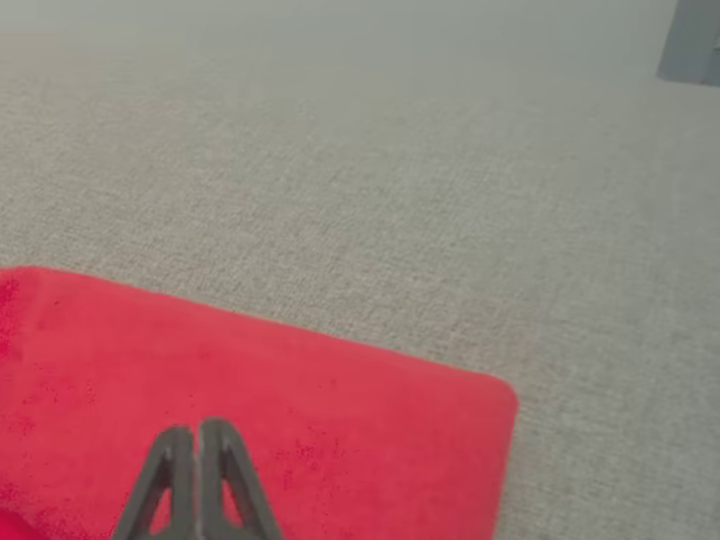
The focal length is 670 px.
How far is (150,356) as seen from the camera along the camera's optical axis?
143 mm

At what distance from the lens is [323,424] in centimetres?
13.4

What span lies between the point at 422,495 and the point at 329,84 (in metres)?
0.23

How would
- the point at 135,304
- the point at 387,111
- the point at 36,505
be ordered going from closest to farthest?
the point at 36,505 < the point at 135,304 < the point at 387,111

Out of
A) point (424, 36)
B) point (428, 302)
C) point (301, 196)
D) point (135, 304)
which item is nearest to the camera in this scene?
point (135, 304)

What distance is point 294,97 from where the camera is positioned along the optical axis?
0.31 meters

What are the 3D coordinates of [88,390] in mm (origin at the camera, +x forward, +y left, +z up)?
(134, 57, -25)

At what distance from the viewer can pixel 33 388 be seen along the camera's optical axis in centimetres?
13.3

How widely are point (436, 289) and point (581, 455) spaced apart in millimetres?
62

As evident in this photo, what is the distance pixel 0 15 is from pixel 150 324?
79.0 cm

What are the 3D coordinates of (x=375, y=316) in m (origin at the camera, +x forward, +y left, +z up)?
(0.198, -0.004, -0.013)

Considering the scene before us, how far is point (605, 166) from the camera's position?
26.0 cm

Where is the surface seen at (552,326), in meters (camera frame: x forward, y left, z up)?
(0.196, -0.049, -0.015)

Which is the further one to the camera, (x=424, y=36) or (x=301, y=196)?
(x=424, y=36)

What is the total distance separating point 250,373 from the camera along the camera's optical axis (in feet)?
0.46

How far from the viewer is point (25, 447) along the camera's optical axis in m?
0.12

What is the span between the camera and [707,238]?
8.96 inches

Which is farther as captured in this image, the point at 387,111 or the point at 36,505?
the point at 387,111

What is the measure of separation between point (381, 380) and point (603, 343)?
7.3 centimetres

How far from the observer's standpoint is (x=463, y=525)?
127 millimetres

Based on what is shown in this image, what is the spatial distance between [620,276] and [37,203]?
0.668 ft

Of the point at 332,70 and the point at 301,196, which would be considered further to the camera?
the point at 332,70

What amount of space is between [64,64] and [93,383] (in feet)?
0.95
